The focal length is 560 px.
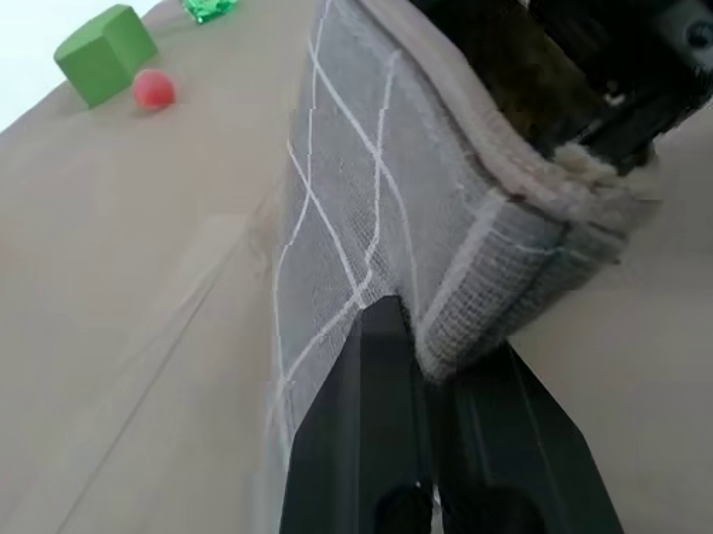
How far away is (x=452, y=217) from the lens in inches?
2.54

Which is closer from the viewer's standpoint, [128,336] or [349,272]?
[349,272]

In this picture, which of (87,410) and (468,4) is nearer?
(468,4)

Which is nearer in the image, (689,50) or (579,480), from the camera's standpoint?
(579,480)

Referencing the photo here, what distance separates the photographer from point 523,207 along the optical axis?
5.7 cm

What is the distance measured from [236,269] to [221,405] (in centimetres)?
7.3

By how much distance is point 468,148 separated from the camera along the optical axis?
0.210 ft

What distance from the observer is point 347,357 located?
7.2 centimetres

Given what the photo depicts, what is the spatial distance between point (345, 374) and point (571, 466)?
0.092 feet

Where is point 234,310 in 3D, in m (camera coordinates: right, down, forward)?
(-0.051, 0.019, 0.234)

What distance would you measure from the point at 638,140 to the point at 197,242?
0.220m

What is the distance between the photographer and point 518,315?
0.212ft

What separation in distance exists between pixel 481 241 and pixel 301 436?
31 millimetres

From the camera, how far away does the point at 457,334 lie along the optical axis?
0.066 meters

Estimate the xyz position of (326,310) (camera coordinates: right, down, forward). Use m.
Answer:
(-0.007, 0.010, 0.132)

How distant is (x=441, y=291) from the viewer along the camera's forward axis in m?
0.066

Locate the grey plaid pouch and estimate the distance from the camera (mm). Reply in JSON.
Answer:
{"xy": [363, 183], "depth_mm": 115}

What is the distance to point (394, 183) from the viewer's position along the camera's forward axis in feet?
0.310
